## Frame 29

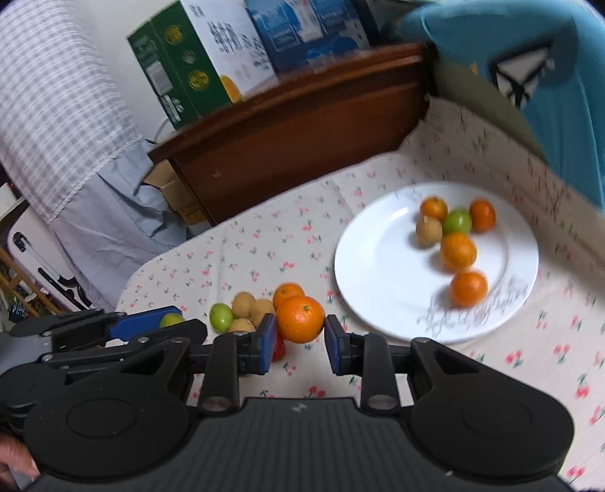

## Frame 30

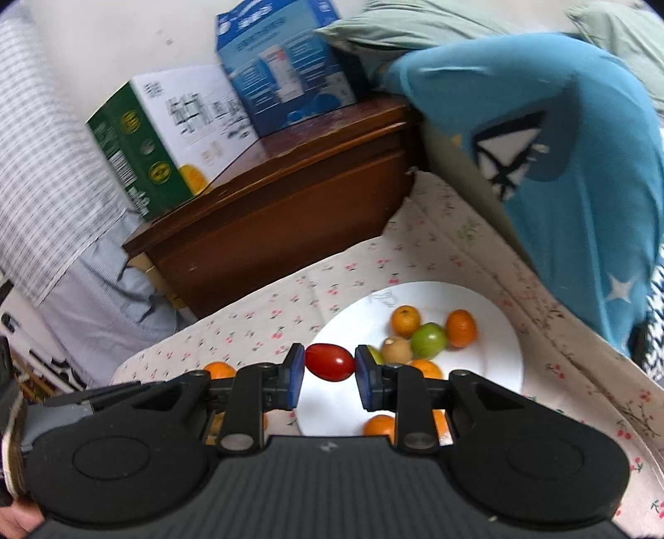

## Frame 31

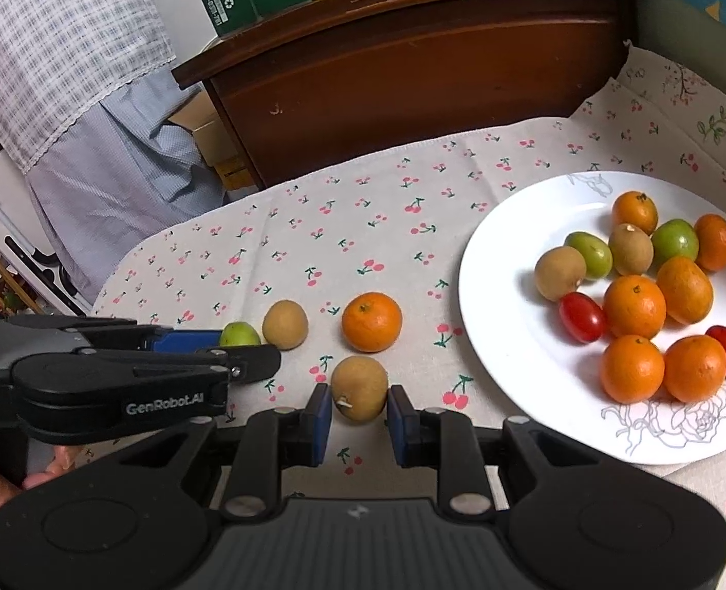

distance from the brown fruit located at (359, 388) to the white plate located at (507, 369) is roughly 6.7 cm
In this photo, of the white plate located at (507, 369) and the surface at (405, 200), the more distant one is the surface at (405, 200).
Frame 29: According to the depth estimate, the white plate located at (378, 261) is 27.5 cm from the camera.
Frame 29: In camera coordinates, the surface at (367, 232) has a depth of 30.4 cm.
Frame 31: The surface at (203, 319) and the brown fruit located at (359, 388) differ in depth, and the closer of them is the brown fruit located at (359, 388).
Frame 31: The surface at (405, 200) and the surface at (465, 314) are 13.7 cm apart.
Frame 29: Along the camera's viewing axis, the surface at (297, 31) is 47.7 cm out.
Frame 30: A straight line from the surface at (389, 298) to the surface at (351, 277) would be 8.2 cm long.
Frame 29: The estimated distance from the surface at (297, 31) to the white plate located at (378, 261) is 54.0 cm.
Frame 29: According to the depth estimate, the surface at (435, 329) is 19.0 cm from the camera.
